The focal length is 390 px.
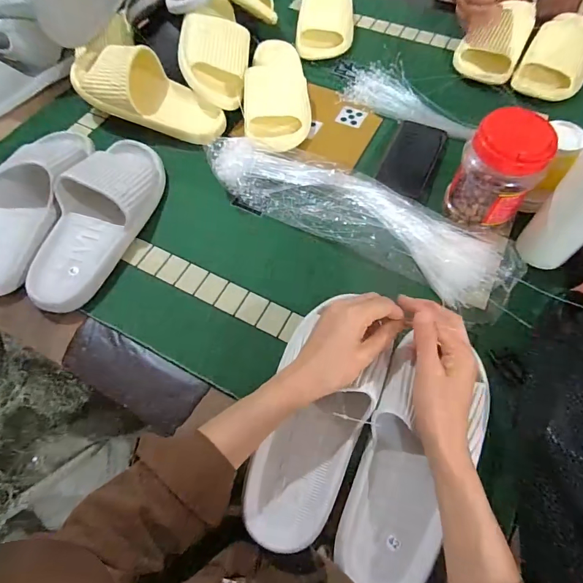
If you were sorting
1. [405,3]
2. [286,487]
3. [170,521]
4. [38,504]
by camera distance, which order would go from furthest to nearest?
[405,3] → [38,504] → [286,487] → [170,521]

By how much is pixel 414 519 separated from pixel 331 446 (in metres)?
0.098

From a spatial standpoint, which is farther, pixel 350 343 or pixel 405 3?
pixel 405 3

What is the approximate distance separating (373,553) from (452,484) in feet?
0.338

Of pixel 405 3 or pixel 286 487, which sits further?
pixel 405 3

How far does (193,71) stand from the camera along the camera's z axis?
62.9 centimetres

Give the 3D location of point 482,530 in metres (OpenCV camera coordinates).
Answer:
(0.156, 0.195, 0.320)

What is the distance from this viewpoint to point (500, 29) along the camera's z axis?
2.265ft

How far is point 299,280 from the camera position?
510mm

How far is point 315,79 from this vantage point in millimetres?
713

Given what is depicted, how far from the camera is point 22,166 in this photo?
53.8 cm

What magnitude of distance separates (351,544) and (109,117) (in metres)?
0.731

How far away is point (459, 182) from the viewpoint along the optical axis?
527mm

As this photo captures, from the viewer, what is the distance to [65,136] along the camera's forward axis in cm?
63.9

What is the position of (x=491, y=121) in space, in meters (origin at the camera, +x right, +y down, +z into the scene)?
(0.226, -0.192, 0.442)

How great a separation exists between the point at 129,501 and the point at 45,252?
1.158ft

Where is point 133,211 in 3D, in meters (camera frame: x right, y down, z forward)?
(-0.214, -0.108, 0.529)

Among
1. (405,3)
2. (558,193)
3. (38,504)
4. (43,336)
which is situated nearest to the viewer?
(558,193)

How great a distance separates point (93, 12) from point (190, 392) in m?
0.691

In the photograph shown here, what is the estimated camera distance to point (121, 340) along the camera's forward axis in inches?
18.75

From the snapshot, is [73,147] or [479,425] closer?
[479,425]

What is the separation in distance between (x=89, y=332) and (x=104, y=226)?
15.1 cm

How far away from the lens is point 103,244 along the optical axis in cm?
52.9
